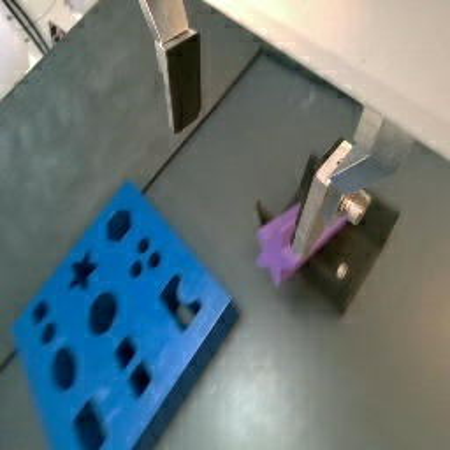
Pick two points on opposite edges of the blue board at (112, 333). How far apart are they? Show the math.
Real span ≈ 23.7 cm
Opposite edges: (48, 282), (187, 393)
Span in pixels = √((187 - 48)² + (393 - 282)²) = 178 px
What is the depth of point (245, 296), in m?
0.361
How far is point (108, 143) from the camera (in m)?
0.445
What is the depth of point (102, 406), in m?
0.307
